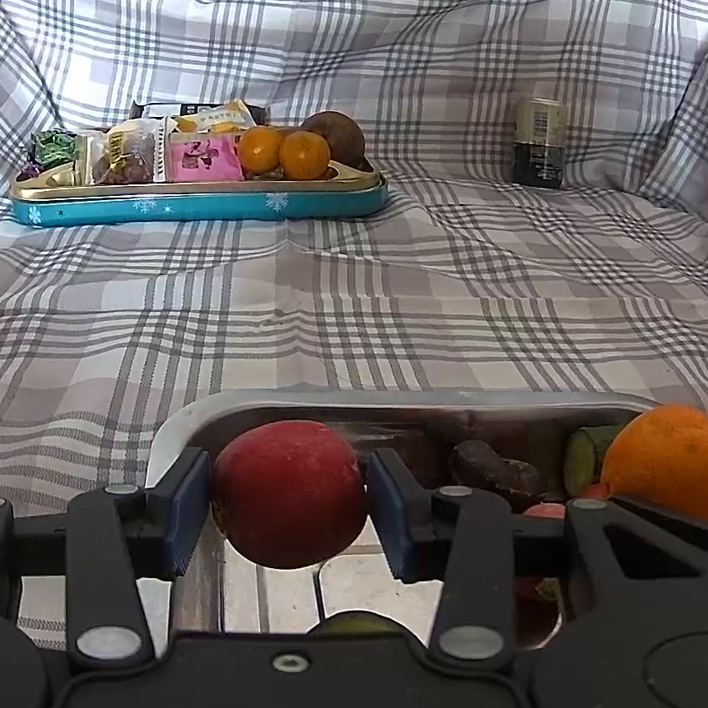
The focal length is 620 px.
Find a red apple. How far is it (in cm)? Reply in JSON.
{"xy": [288, 494], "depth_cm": 13.2}
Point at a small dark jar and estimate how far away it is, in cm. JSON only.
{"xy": [540, 142], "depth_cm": 57.2}
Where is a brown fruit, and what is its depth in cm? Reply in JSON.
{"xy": [335, 135], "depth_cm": 48.6}
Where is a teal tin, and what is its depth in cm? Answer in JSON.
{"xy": [197, 206], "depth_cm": 44.5}
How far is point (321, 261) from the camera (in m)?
0.383
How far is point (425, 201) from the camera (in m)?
0.516
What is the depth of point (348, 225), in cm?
46.1
